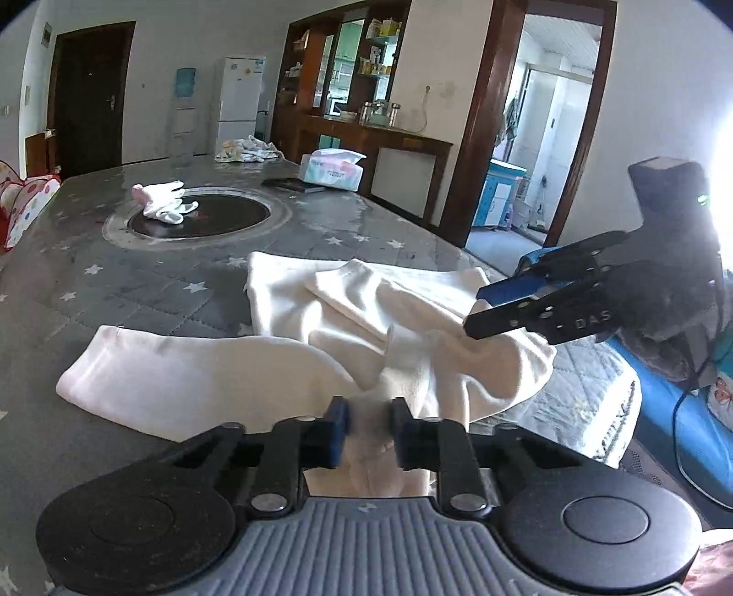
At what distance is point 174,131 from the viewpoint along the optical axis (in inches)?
122.16

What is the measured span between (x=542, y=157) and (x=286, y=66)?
3394mm

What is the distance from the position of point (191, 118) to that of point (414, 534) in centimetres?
448.7

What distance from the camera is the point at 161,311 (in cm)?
26.3

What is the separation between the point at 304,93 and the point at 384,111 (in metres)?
1.938

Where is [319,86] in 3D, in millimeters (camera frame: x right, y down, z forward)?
(-616, -2873, 3410)

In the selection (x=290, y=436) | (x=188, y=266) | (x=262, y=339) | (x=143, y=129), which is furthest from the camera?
(x=143, y=129)

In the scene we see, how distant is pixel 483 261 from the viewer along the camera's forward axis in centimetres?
241.4

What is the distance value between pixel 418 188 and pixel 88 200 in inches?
89.04

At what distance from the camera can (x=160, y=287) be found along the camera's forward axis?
0.292m

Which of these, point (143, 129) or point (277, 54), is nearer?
point (143, 129)

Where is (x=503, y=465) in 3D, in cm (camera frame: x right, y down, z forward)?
(3.3, 3.5, 7.5)

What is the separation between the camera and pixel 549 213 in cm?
354.6

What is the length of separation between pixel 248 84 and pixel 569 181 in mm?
3496

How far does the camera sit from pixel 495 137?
2039 millimetres

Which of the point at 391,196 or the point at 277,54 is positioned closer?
the point at 391,196

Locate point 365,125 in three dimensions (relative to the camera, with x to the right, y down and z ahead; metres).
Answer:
(-0.023, -1.114, 1.707)

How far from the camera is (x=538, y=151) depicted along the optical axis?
3.199 meters

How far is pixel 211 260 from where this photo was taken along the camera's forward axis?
353mm

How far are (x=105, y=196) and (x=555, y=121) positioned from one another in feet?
14.086

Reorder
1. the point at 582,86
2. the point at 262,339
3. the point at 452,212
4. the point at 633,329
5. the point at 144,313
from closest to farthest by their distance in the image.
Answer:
the point at 633,329
the point at 262,339
the point at 144,313
the point at 452,212
the point at 582,86

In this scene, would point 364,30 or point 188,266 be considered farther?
point 364,30

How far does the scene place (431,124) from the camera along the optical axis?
2124mm
